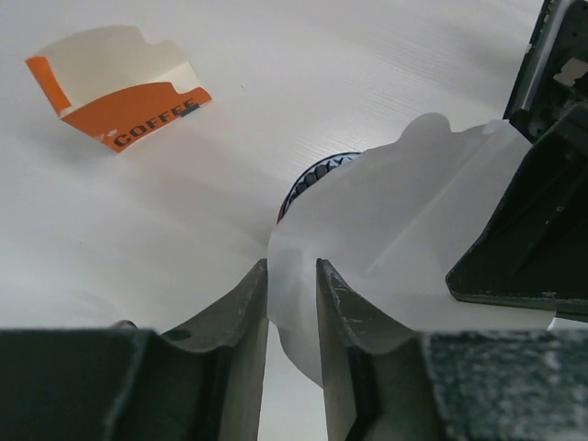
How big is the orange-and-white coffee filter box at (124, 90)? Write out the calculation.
Real size: about 11.8 cm
Edge pixels: (87, 30), (150, 132)
Size in pixels = sqrt((150 - 87)^2 + (132 - 30)^2) = 120 px
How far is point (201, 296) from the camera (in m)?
0.405
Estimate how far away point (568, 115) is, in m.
0.116
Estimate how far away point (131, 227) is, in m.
0.406
